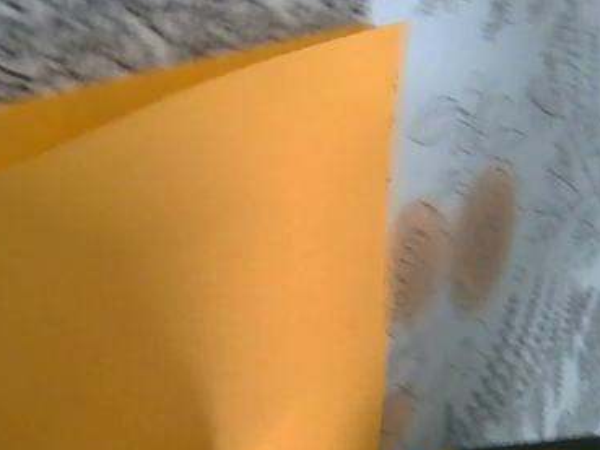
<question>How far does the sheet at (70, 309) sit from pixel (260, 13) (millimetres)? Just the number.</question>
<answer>49</answer>
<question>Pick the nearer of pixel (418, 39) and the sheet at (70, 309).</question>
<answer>sheet at (70, 309)</answer>
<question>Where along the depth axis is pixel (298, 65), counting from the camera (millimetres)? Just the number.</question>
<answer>92</answer>
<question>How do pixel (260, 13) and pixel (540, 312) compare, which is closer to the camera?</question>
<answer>pixel (260, 13)</answer>
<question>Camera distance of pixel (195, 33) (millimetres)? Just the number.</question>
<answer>81</answer>
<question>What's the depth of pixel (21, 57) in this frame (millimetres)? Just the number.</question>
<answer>63</answer>
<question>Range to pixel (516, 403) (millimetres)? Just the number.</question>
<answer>232</answer>
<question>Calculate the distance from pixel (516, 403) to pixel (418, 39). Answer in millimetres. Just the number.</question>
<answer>153</answer>
